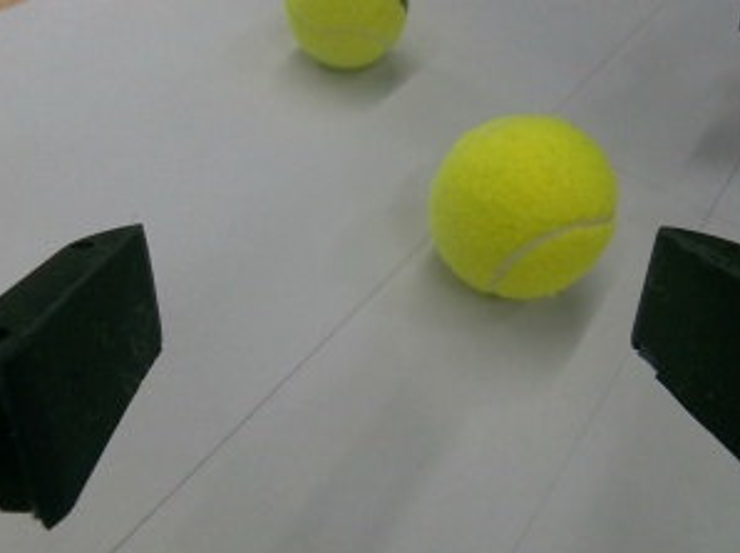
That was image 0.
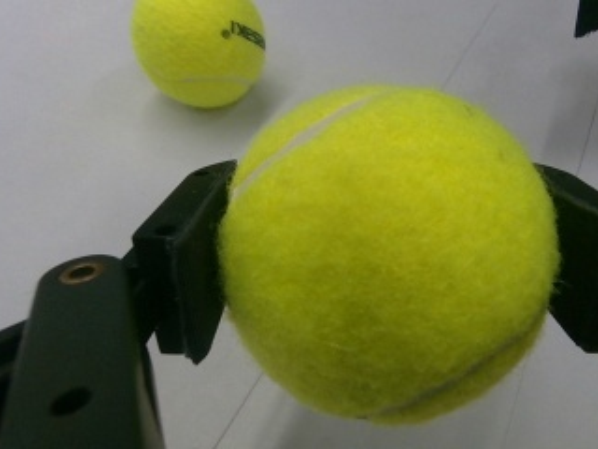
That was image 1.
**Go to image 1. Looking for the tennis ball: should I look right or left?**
right

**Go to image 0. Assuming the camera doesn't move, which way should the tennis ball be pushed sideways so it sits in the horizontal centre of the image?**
left

